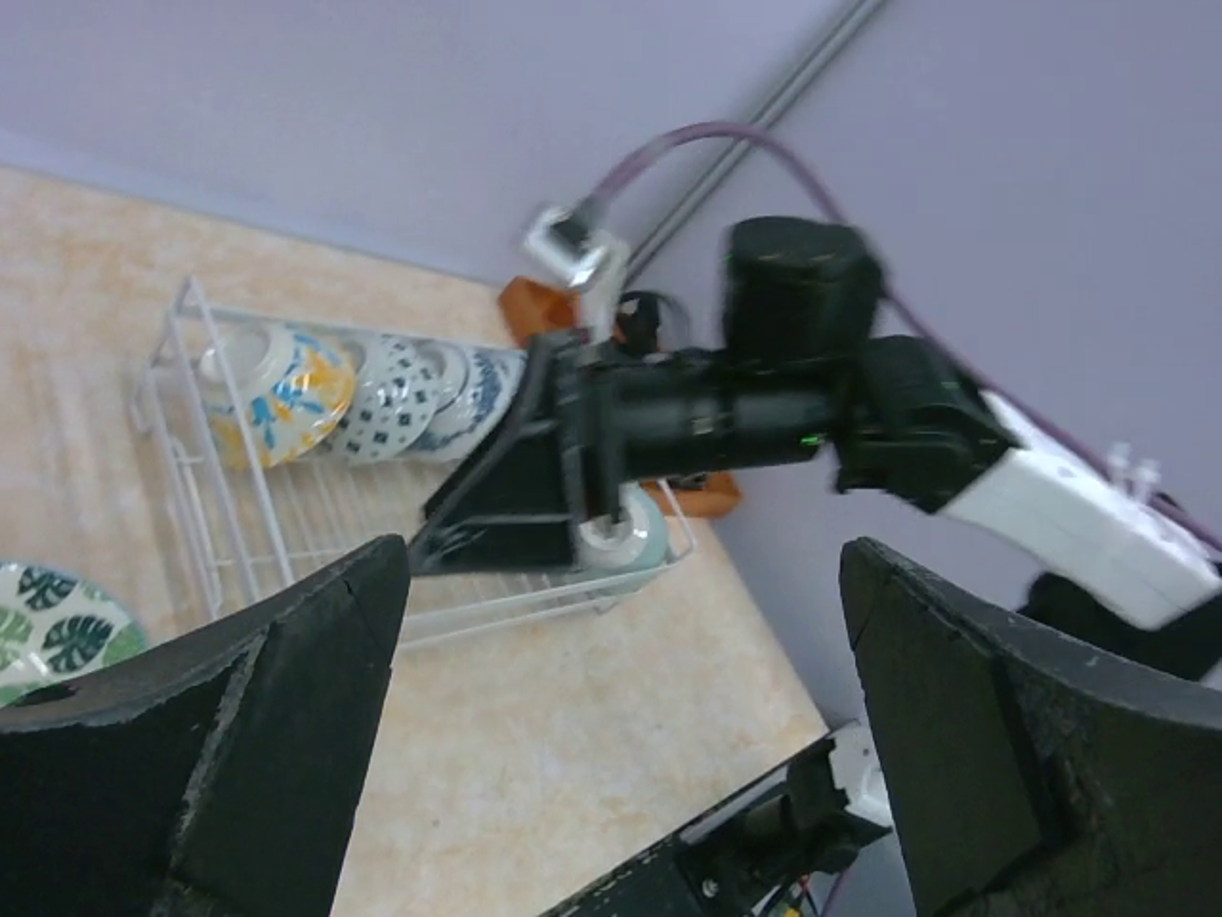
To grasp the yellow-flowered bowl seen at [294, 381], what opening width is needed?
(A) 10.1 centimetres
(B) 4.9 centimetres
(C) 2.4 centimetres
(D) 1.2 centimetres
Answer: (A) 10.1 centimetres
The green-patterned bowl seen at [65, 629] or the dish rack seen at [239, 553]: which one is farther away from the camera?
(A) the dish rack
(B) the green-patterned bowl
Answer: (A) the dish rack
Along the viewing direction, how far away is the yellow-flowered bowl seen at [294, 381]?
(A) 88.9 centimetres
(B) 28.9 centimetres
(C) 50.7 centimetres
Answer: (C) 50.7 centimetres
